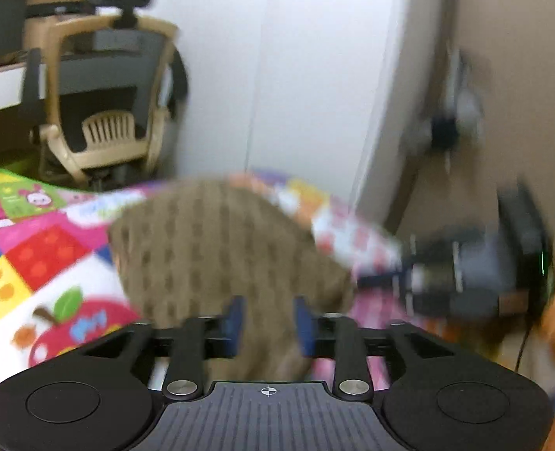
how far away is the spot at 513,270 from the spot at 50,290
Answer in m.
0.396m
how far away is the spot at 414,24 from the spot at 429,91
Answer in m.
0.326m
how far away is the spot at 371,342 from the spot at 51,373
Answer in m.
0.096m
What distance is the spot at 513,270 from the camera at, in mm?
165mm
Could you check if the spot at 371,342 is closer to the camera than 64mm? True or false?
False
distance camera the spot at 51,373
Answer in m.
0.051m
